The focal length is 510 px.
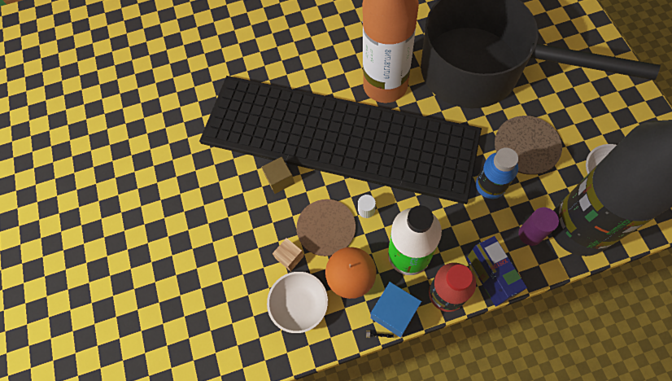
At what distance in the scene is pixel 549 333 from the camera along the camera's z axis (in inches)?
50.45

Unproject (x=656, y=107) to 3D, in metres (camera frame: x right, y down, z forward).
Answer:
(0.517, -0.134, 0.812)

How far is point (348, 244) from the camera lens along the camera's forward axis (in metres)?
0.75

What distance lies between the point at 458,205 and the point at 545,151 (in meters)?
0.17

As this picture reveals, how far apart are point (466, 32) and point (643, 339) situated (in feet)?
3.04

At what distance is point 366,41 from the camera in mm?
728

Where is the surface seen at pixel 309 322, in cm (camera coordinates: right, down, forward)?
(-3.7, 18.3, 70.3)

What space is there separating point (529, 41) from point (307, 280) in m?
0.51

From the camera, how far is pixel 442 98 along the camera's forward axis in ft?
2.73

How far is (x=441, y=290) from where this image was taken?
642 mm

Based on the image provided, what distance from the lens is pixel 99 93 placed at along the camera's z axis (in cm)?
88.1

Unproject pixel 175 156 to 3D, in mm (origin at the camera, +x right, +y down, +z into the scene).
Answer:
(-261, -55, 825)

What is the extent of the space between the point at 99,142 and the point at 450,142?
573mm

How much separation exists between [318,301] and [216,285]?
153 millimetres

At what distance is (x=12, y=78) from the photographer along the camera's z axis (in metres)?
0.90

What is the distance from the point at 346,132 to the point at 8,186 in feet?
1.81

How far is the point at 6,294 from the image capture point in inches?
29.61

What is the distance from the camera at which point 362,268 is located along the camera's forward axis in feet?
2.21
